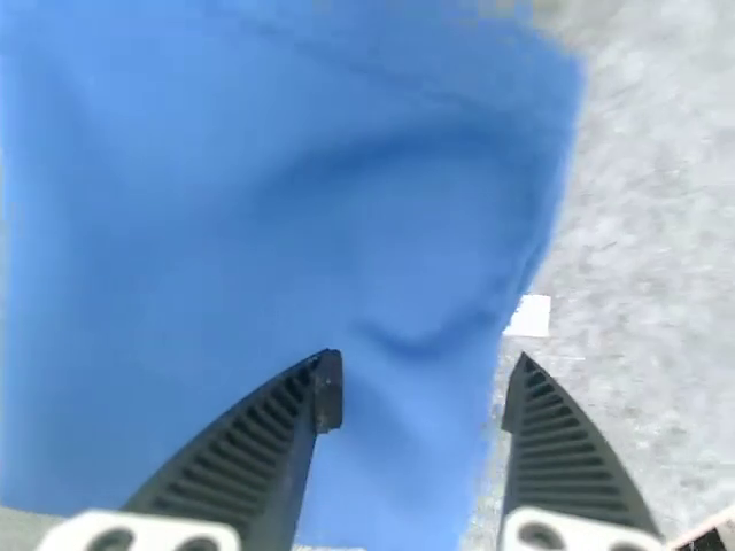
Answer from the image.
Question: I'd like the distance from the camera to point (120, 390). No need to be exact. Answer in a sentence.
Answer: Relative to the camera, point (120, 390) sits at a depth of 165 millimetres.

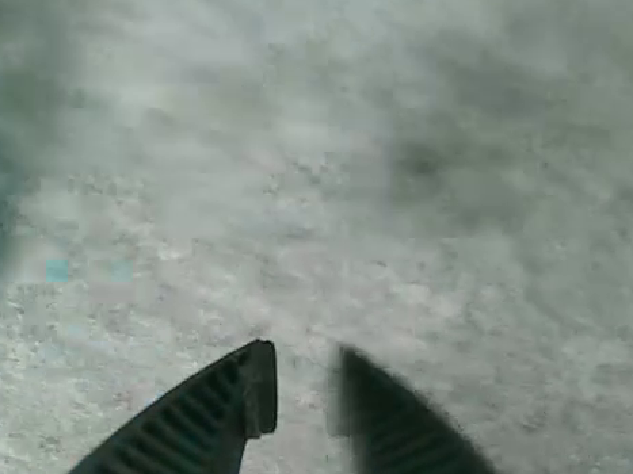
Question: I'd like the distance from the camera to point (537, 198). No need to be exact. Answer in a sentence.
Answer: Relative to the camera, point (537, 198) sits at a depth of 149 millimetres.

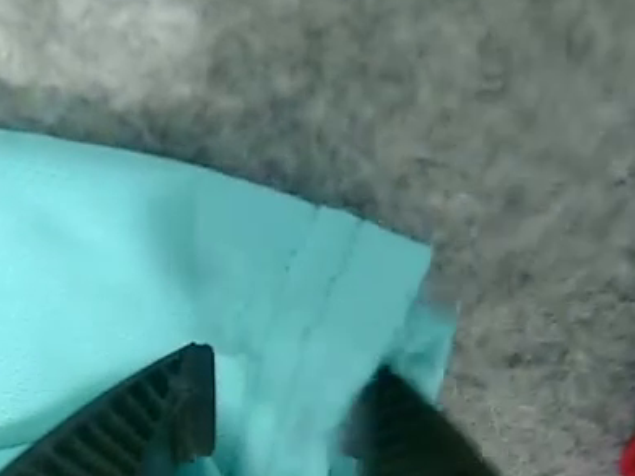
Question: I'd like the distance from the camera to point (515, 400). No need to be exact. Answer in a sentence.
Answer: Relative to the camera, point (515, 400) sits at a depth of 139 millimetres.

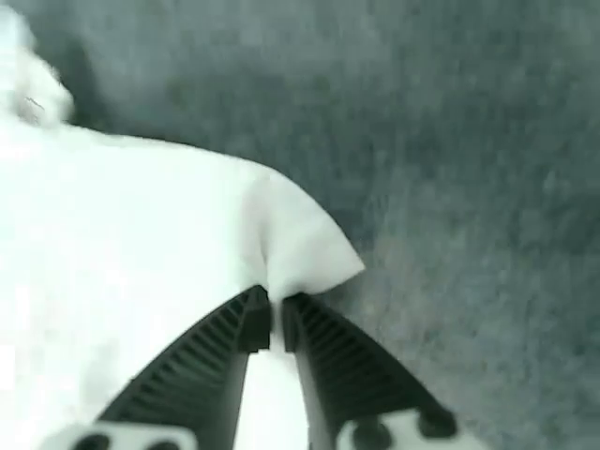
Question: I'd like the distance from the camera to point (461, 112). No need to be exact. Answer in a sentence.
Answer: Relative to the camera, point (461, 112) sits at a depth of 173 millimetres.

